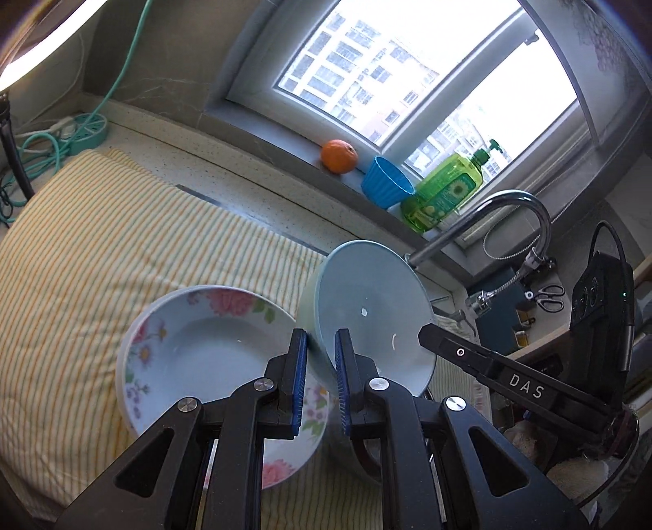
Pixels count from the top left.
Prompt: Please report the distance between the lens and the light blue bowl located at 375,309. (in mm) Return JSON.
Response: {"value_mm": 179}

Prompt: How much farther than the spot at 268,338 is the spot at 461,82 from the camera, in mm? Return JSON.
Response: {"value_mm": 130}

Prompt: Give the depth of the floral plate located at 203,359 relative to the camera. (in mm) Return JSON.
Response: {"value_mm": 196}

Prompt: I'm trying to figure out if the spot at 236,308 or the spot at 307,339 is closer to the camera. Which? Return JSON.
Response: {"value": "spot at 307,339"}

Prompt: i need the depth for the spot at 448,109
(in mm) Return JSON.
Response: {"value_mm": 422}

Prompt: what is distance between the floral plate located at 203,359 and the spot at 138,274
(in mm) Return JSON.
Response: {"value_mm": 119}

